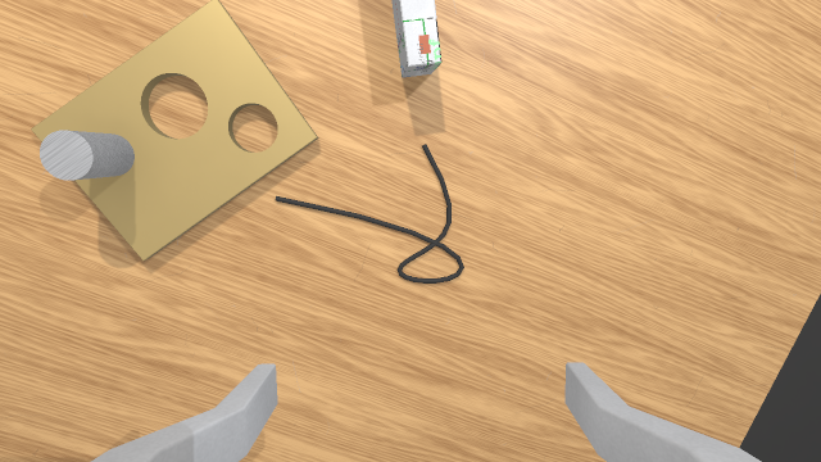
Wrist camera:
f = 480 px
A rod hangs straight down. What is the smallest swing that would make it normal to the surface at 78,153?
0 degrees
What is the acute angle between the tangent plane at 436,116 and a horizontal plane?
0 degrees
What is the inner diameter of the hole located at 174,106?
46 mm
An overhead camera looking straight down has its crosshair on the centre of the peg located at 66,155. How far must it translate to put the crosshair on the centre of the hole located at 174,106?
57 mm
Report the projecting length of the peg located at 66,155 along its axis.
56 mm
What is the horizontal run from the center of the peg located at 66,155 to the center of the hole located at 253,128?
101 mm
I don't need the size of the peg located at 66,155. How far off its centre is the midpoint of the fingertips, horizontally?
201 mm
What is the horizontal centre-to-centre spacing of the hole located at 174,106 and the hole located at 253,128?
56 mm
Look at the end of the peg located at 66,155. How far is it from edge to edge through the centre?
30 mm
